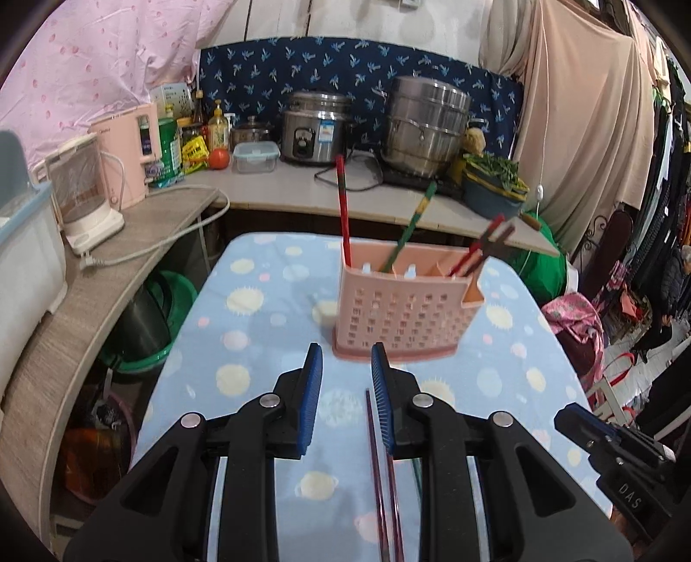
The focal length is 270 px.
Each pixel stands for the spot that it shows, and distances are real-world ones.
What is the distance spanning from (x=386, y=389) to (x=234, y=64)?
127.3 centimetres

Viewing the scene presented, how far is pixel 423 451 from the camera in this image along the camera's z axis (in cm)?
6.2

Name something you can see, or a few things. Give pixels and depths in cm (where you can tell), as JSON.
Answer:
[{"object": "side shelf", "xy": [86, 293]}, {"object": "pink kettle", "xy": [129, 151]}, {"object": "pink perforated utensil basket", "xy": [403, 313], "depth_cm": 29.1}, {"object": "dark red chopstick", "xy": [375, 467], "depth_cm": 23.6}, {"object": "dotted blue table", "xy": [259, 328], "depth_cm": 36.7}, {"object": "counter", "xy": [302, 195], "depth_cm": 65.2}]

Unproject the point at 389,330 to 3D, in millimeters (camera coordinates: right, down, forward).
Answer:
(51, 59, 309)

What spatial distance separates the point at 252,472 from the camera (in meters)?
0.05

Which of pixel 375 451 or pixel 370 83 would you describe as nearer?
pixel 375 451

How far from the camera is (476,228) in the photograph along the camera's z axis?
67.0cm

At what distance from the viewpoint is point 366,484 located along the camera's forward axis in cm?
21.9

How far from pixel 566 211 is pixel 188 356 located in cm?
157.2

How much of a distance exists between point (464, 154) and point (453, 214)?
0.24 m

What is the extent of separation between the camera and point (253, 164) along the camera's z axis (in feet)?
2.37

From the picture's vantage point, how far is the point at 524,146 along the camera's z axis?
0.86m

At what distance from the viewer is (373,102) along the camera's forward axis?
926mm

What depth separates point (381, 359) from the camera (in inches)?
4.08

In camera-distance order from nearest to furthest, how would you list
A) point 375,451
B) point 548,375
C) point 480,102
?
point 375,451
point 548,375
point 480,102

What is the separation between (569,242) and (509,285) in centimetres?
94.3

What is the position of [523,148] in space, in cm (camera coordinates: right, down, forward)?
(77.8, -57.8, 87.1)

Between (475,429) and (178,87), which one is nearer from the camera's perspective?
(475,429)
